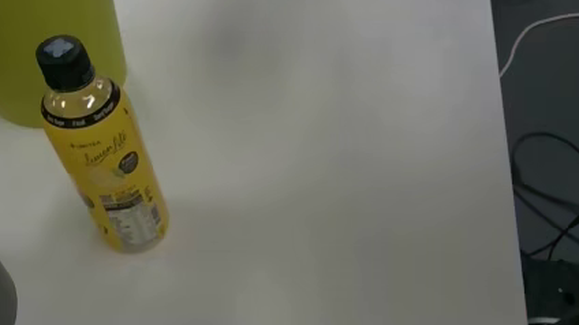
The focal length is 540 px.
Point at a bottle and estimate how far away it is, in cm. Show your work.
Pixel: (93, 129)
Opposite edges: (58, 157), (137, 129)
Span in the image = sqrt((137 - 58)**2 + (157 - 129)**2) = 84 px
Physical span ~ 5.8 cm
Depth = focal length * physical span / span in the image = 540 * 5.8 / 84 = 37.3 cm
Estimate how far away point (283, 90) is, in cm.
61.3
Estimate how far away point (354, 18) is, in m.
0.688
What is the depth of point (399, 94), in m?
0.614
